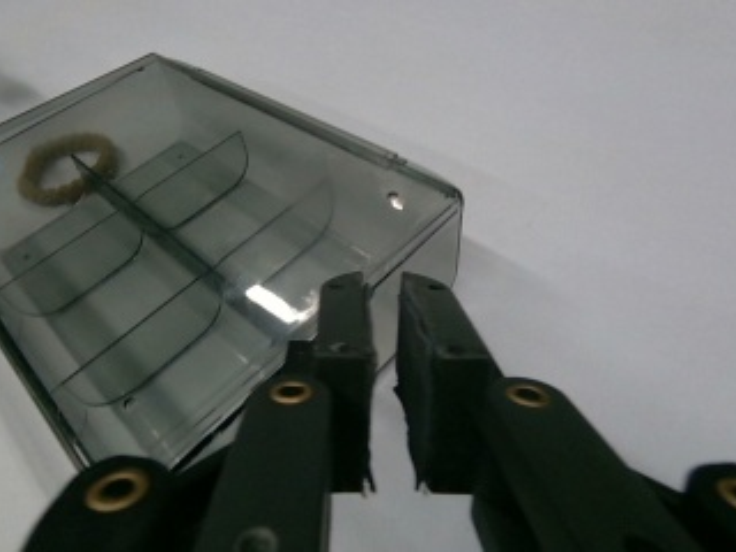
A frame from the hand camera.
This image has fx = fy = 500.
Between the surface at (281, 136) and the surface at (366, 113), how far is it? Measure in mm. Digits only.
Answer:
82
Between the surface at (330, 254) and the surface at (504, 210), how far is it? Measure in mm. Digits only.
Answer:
76
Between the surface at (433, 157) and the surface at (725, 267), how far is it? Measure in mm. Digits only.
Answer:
123
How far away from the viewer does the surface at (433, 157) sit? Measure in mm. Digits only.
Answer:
242
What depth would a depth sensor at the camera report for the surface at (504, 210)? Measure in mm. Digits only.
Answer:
215
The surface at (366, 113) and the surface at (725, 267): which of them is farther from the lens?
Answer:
surface at (366, 113)
